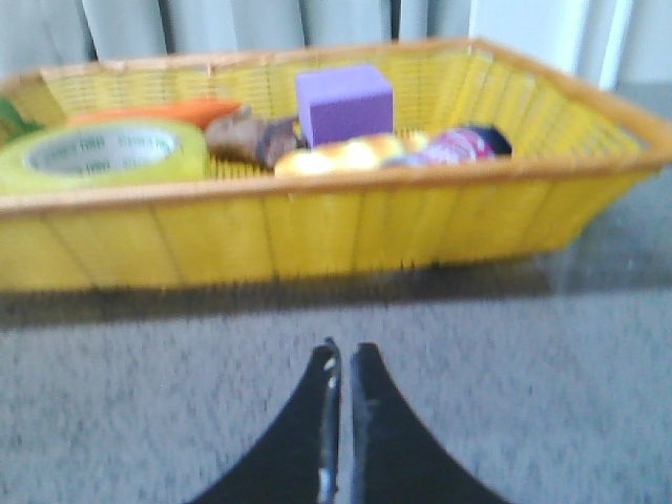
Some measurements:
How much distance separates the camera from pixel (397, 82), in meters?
0.452 m.

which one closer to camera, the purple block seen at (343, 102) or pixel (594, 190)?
Pixel (594, 190).

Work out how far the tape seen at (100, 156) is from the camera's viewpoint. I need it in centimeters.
32.7 cm.

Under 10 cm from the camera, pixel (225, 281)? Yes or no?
No.

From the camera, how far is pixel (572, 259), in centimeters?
28.4 cm.

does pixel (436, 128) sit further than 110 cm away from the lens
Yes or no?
No.

